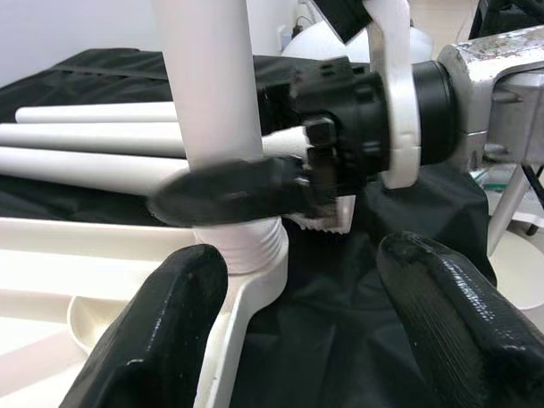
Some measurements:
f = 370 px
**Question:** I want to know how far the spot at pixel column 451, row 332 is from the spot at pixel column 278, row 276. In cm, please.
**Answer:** 16.4 centimeters

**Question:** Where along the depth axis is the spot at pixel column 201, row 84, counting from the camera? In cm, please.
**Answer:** 15.4 centimeters

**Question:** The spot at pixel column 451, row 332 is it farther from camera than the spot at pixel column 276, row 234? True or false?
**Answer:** false

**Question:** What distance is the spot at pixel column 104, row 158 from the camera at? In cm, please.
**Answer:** 29.8 centimeters

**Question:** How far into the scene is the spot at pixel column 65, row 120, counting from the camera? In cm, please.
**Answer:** 36.9 centimeters

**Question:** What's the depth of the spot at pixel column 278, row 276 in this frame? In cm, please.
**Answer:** 22.7 centimeters

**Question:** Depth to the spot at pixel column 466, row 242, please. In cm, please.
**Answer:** 26.4 centimeters

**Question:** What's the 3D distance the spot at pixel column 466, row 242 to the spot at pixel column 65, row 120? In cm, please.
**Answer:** 39.2 centimeters

